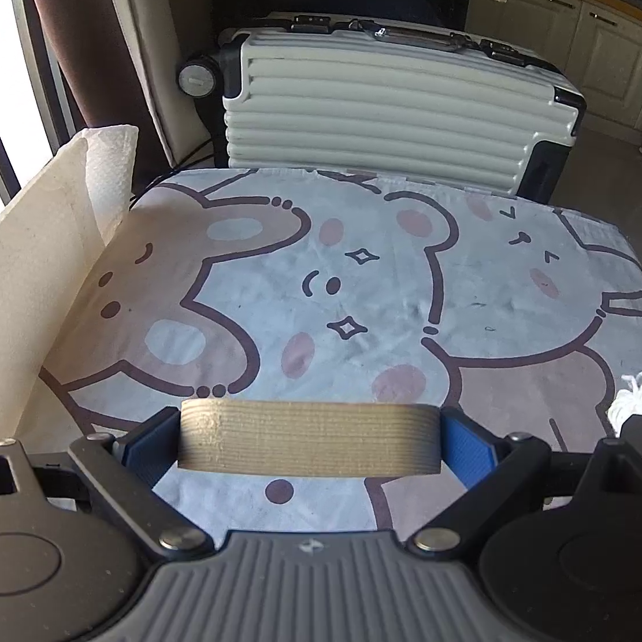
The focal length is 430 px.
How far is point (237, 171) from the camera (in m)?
0.562
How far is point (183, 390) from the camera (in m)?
0.363
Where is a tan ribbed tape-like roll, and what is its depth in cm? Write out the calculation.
Pixel: (303, 440)
Opposite edges: (308, 476), (310, 402)
Span in the image = √((310 − 308)² + (476 − 402)²) = 74 px
Real span ≈ 2.1 cm
Distance from the camera = focal length × real span / span in the image = 430 × 2.1 / 74 = 12.2 cm
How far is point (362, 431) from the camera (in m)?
0.117
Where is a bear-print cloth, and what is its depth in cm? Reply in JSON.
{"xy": [309, 285], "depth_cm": 44.1}
